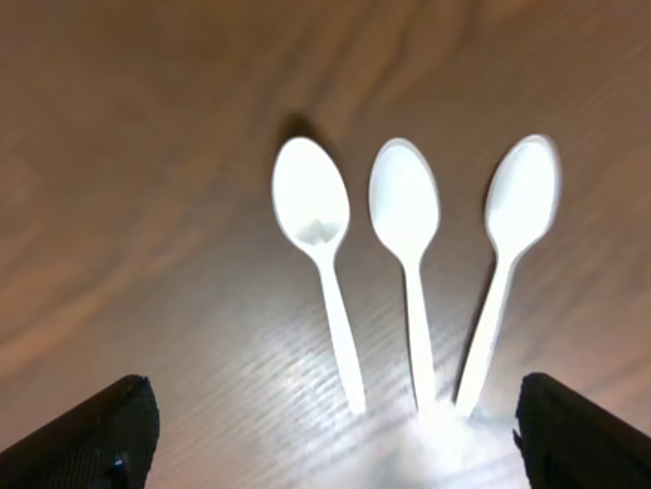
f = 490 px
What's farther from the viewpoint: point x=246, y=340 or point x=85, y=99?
Point x=246, y=340
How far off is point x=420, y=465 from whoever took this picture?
0.313 m
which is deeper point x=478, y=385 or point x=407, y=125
Point x=478, y=385
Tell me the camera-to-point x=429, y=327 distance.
0.285 m
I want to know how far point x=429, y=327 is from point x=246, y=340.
0.107 m
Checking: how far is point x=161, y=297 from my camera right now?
0.272 m
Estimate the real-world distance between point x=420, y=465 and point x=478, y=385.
0.067 m
